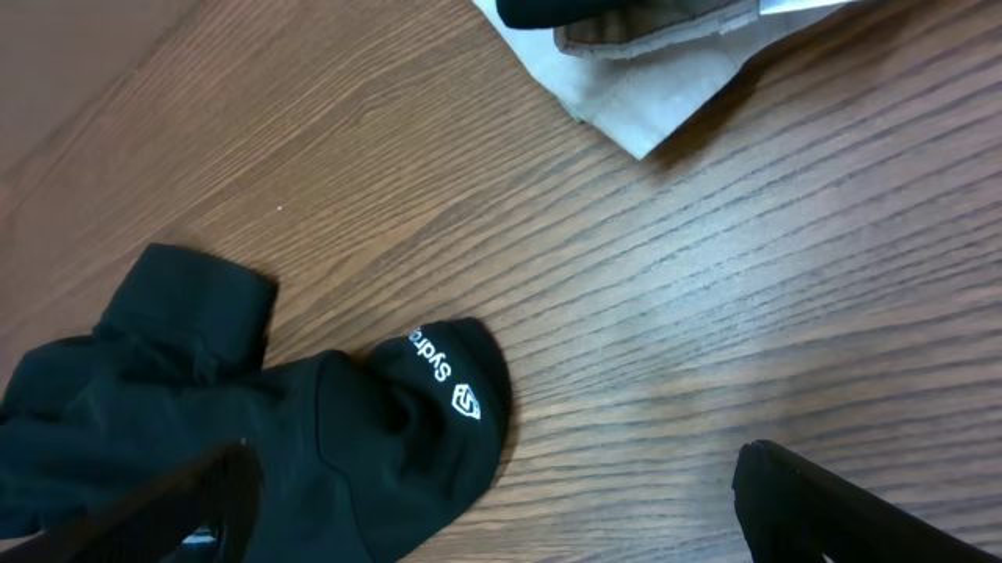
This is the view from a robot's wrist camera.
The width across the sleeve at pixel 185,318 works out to 8.9 centimetres.
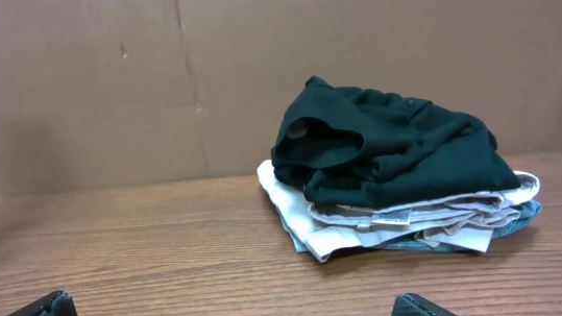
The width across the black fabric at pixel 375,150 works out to 24.0 centimetres.
